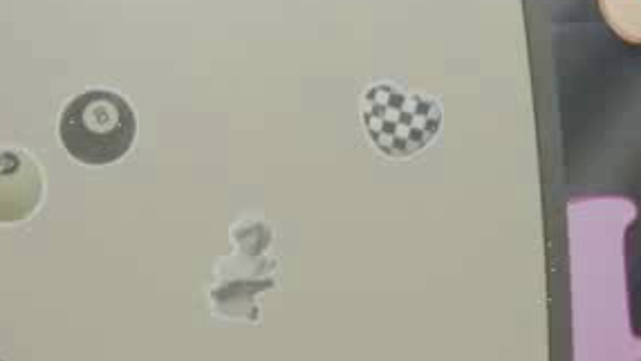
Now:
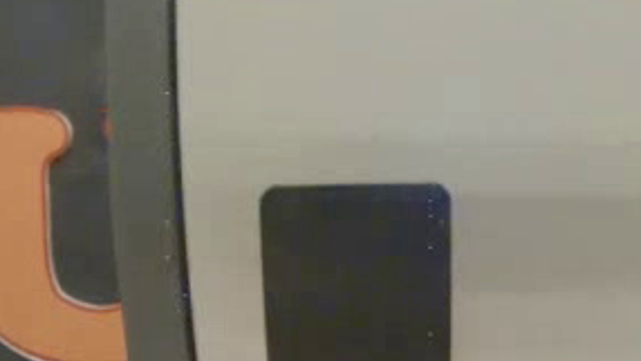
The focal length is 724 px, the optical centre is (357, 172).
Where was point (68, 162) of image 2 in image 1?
out of view
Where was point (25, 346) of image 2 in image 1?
out of view
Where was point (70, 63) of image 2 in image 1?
out of view
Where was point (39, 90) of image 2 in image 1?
out of view
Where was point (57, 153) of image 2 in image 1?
out of view
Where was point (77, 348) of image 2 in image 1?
out of view
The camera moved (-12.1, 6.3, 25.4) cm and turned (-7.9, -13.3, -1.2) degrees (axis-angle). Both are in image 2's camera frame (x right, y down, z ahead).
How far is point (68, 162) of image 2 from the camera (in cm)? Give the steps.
Same point in image 1: out of view, so can't triangulate
Estimated depth ≈ 71.3 cm
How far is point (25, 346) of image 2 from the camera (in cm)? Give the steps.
Same point in image 1: out of view, so can't triangulate
Estimated depth ≈ 73.3 cm
